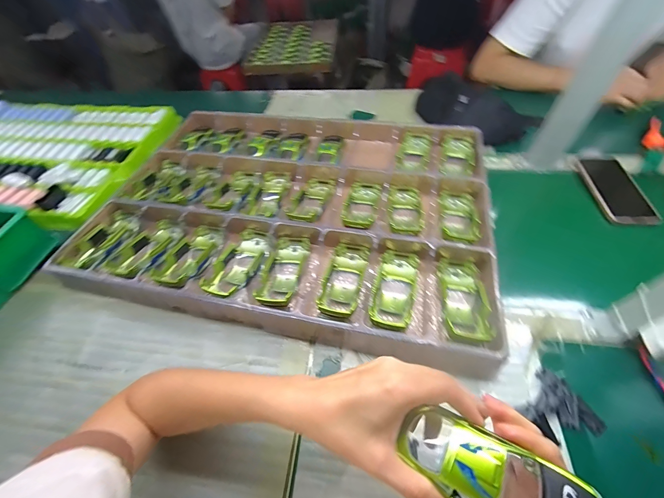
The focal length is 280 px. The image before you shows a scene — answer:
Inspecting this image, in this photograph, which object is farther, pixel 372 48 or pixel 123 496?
pixel 372 48

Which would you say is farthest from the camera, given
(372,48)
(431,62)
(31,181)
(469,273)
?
(372,48)

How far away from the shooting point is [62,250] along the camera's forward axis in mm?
450

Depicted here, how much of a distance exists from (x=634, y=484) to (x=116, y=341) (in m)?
0.672

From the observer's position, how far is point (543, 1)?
2.131ft

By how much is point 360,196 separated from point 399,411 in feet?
1.318

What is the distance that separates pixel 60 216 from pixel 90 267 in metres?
0.214

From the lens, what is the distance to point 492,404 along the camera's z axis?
20.8 cm

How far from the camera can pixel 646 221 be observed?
0.453 m

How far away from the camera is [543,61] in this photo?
0.706 meters

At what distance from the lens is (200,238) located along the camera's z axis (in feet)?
1.595

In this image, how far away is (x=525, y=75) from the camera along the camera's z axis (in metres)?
0.725

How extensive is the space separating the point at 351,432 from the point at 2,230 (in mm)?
591

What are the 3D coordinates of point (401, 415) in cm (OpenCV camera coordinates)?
(4.7, 11.3, 19.2)

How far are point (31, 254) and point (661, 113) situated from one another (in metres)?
1.256

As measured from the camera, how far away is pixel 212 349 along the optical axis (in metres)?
0.388

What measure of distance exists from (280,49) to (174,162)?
1352 millimetres

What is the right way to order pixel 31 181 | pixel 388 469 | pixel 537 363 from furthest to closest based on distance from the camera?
1. pixel 31 181
2. pixel 537 363
3. pixel 388 469

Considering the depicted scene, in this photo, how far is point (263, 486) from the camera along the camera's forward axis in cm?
29.7

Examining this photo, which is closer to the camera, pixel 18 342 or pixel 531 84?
pixel 18 342

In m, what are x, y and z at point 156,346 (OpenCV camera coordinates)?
(-0.245, 0.137, 0.397)

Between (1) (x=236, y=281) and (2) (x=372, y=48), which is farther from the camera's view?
(2) (x=372, y=48)

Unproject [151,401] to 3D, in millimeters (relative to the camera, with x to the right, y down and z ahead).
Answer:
(-167, 141, 262)
